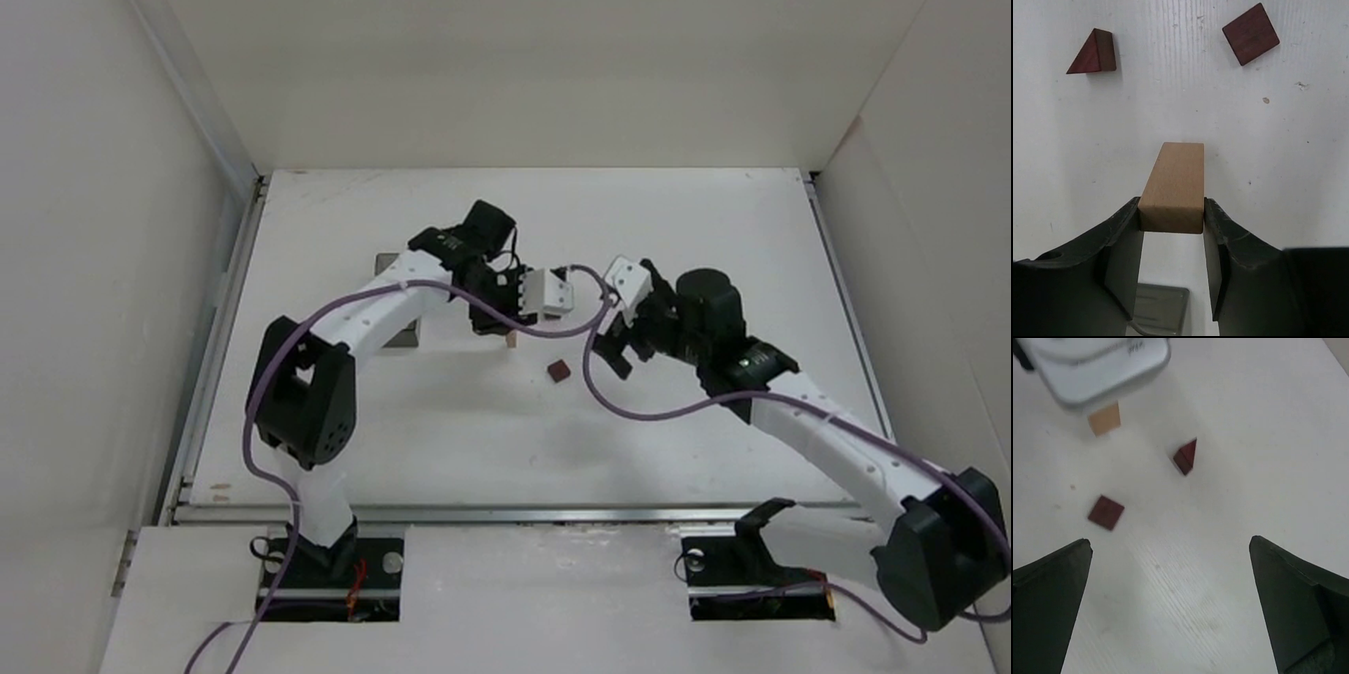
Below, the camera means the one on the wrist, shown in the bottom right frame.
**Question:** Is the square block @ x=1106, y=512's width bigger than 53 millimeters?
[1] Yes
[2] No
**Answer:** [2] No

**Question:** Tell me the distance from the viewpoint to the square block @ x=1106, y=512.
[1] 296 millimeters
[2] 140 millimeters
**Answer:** [1] 296 millimeters

